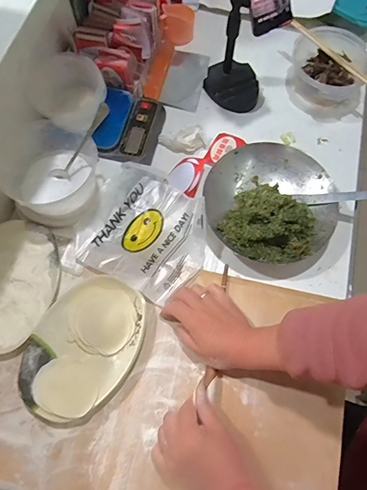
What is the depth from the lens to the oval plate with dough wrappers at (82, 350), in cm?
51.5
